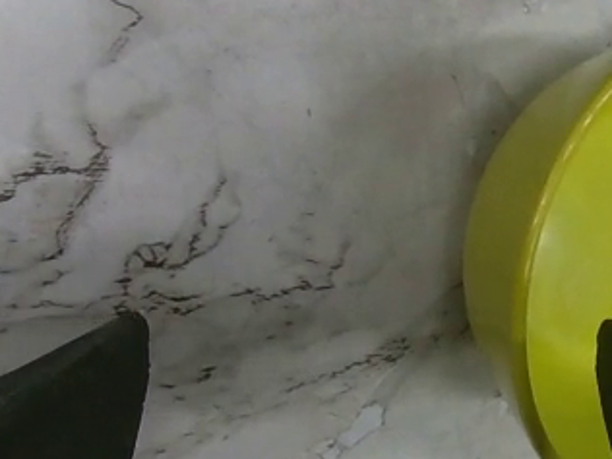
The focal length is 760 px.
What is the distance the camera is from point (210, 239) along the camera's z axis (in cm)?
16.4

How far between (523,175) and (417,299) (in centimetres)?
5.5

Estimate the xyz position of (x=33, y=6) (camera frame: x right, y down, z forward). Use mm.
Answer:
(-49, -40, 145)

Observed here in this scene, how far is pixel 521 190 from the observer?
0.446ft

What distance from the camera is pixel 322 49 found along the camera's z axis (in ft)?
0.534

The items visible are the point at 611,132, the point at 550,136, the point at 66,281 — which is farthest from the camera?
the point at 611,132

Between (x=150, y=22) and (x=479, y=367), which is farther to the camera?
(x=479, y=367)

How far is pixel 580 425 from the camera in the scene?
17.8 cm

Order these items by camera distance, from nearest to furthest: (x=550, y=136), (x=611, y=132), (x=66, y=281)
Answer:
(x=550, y=136) → (x=66, y=281) → (x=611, y=132)

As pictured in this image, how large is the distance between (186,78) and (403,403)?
0.308ft

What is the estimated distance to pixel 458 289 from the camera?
0.186 meters

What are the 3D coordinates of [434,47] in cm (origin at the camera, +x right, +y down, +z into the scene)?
(2.9, -4.1, 17.0)

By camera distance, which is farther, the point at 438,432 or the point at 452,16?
the point at 438,432

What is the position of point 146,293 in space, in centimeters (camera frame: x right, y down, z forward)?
(-3.3, 1.3, 16.3)

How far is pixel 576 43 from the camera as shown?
0.182 m

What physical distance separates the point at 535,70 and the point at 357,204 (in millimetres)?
55

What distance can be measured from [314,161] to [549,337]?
0.077 metres

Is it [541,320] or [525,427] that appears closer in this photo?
[525,427]

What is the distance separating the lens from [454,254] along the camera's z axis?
184 millimetres

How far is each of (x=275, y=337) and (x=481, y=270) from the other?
5.0cm

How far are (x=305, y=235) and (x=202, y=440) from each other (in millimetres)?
52

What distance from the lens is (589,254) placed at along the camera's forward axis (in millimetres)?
188

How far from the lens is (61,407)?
117 mm
